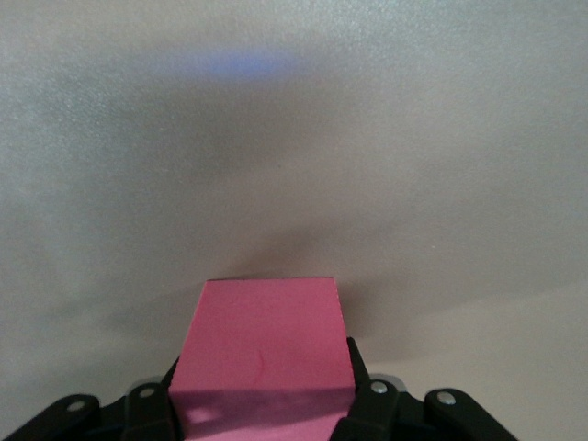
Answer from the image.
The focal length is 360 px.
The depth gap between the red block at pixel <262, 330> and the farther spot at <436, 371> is 2.2 in.
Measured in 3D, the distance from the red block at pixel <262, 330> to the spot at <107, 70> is 4.3 in.
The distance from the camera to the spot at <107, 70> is 4.8 in.
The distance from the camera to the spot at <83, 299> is 6.5 in.
